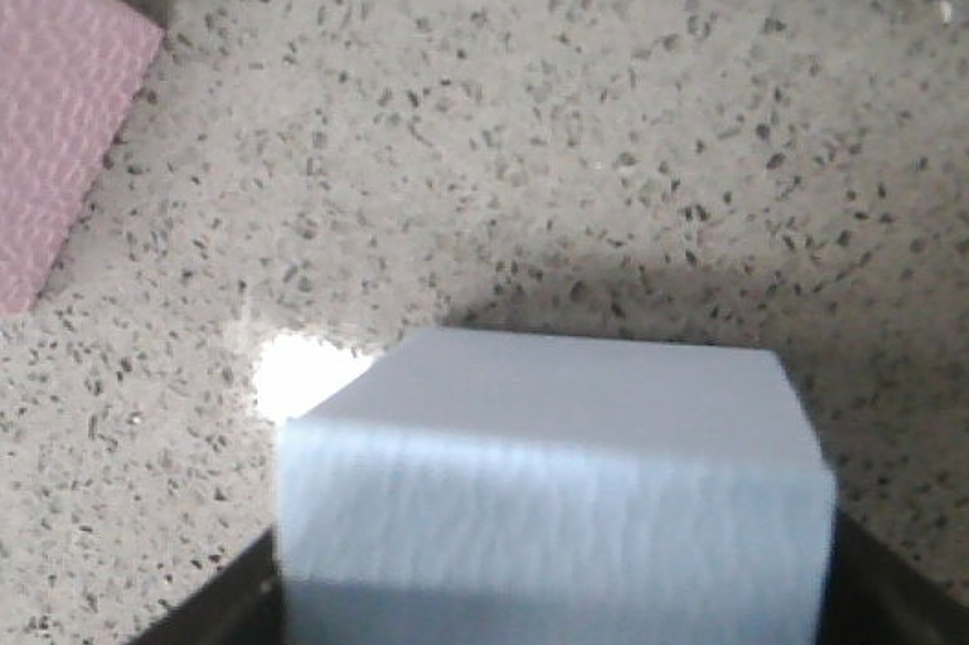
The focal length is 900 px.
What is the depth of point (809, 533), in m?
0.093
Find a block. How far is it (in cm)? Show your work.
Location: (548, 535)
Endpoints: (278, 559), (830, 559)
Apparent span = 830 - 278 = 552 px
Physical span: about 5.8 cm
Depth = focal length * physical span / apparent span = 900 * 5.8 / 552 = 9.5 cm
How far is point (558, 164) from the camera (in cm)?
15.3
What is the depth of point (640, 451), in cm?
9.5
